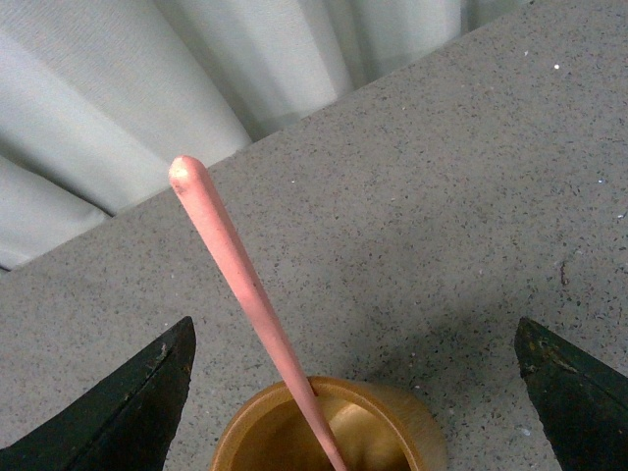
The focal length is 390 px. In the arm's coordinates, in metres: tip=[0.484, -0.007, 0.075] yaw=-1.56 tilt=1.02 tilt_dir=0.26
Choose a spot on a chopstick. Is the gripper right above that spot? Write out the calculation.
Chopstick: at (246, 285)
Where the gripper would land: (425, 387)
Error right in the picture ≈ -0.023 m
Error up in the picture ≈ 0.010 m
Picture right, in the arm's axes = (cos(yaw), sin(yaw)) = (cos(-1.56), sin(-1.56)) = (0.011, -1.000)
Picture up, in the arm's axes = (-sin(yaw), cos(yaw)) = (1.000, 0.011)
Move = error right · picture right + error up · picture up = -0.023 · (0.011, -1.000) + 0.010 · (1.000, 0.011) = (0.010, 0.023) m
Goal = tip + move = (0.484, -0.007) + (0.010, 0.023) = (0.494, 0.016) m
Distance to move = √(0.010² + 0.023²) = 0.025 m
Lined up (within 0.02 m)? 0.025 ≥ 0.02, so no
